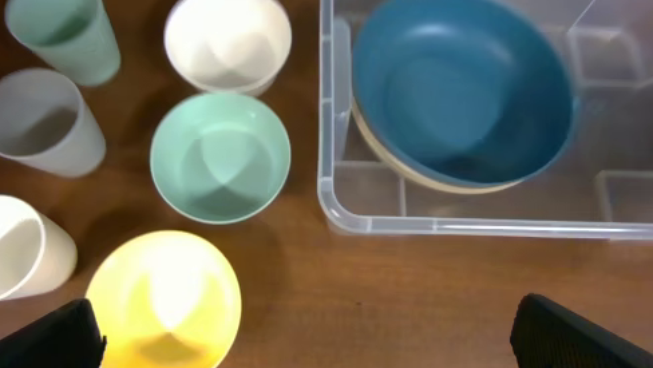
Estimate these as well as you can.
<question>Estimate how far from the lens the surface at (435, 86) is. Use centimeters.</question>
<answer>43.2</answer>
<question>Quick one: depth of the surface at (268, 262) (centimeters)?</question>
<answer>39.4</answer>
<question>How far away does the surface at (374, 206) sit from the point where this was shot (centimeters)?</question>
<answer>41.5</answer>
